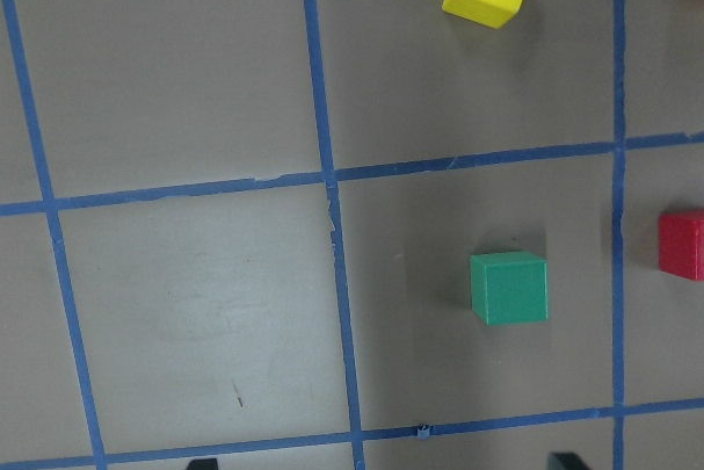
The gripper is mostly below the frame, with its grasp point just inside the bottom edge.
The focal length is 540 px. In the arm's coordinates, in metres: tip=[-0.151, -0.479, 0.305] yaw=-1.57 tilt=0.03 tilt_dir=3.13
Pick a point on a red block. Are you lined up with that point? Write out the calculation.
Red block: pixel (680, 229)
Where the gripper would land: (353, 287)
Error right in the picture ≈ 0.263 m
Error up in the picture ≈ 0.048 m
Picture right, in the arm's axes = (cos(yaw), sin(yaw)) = (cos(-1.57), sin(-1.57)) = (0.001, -1.000)
Picture up, in the arm's axes = (-sin(yaw), cos(yaw)) = (1.000, 0.001)
Move = error right × picture right + error up × picture up = 0.263 × (0.001, -1.000) + 0.048 × (1.000, 0.001) = (0.048, -0.263) m
New position = tip + move = (-0.151, -0.479) + (0.048, -0.263) = (-0.103, -0.742) m
Length of the move = √(0.048² + (-0.263)²) = 0.267 m
Lined up (within 0.02 m)? 0.267 ≥ 0.02, so no
